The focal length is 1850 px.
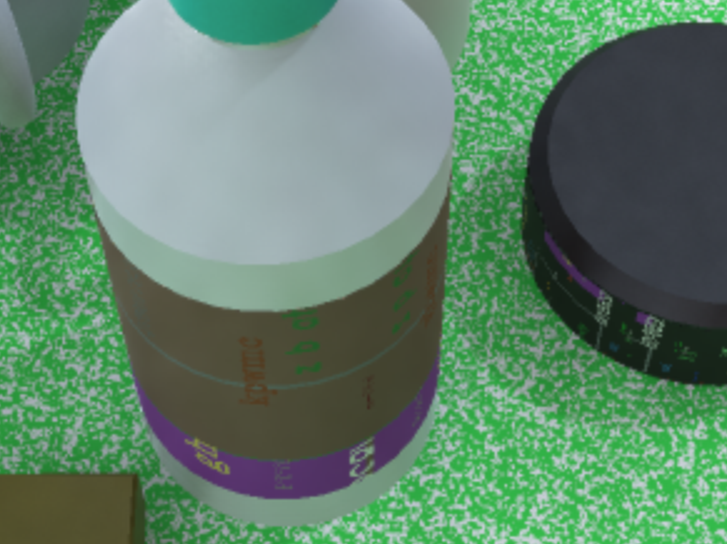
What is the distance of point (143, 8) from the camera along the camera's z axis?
12.62 inches

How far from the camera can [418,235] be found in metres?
0.335

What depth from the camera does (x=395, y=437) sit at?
0.398 m

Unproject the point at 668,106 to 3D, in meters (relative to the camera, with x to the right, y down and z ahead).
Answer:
(0.071, -0.039, 0.430)

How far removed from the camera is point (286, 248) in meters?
0.316

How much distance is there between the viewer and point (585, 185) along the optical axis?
1.372ft

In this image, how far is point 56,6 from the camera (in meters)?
0.465

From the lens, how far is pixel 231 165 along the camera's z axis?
0.310m

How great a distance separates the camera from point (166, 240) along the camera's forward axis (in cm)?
31.9
